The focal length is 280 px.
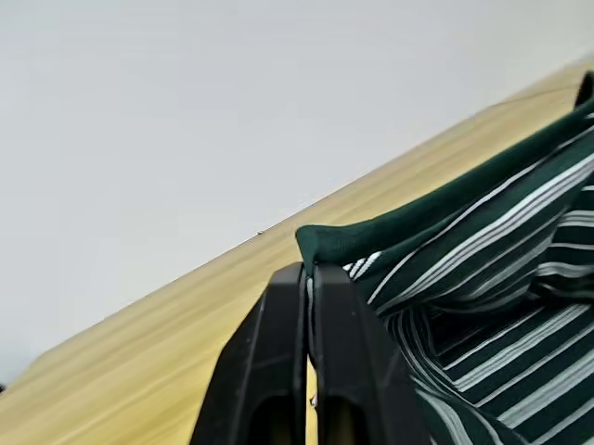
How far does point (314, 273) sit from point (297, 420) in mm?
37

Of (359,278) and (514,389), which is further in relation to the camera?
(514,389)

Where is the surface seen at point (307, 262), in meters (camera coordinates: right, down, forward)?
(0.002, 0.007, 0.090)

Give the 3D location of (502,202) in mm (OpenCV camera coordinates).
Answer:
(84, -16, 118)

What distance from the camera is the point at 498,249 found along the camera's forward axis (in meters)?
0.12

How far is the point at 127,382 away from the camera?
443mm

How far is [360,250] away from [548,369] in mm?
194

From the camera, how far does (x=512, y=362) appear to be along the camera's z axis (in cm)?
20.6

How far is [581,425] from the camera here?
15.9 cm

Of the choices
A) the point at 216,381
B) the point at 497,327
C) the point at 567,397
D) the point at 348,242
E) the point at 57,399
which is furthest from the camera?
the point at 57,399

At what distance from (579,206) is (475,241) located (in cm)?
8.7

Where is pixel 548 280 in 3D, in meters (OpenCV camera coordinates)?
(0.176, 0.029, 0.201)

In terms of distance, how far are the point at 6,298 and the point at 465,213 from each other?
1.04 metres

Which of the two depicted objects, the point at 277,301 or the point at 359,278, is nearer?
the point at 277,301

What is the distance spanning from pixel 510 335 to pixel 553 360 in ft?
0.10

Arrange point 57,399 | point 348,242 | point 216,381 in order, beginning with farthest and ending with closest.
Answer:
point 57,399, point 348,242, point 216,381

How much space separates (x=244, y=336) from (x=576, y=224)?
20.4 centimetres

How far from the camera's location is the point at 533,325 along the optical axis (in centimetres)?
21.8

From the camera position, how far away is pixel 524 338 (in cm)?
21.4

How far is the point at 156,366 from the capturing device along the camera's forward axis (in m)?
0.45

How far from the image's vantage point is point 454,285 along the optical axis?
124 mm

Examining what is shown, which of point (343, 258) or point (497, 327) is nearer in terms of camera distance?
point (343, 258)

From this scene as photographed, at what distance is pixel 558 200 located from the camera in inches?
5.01
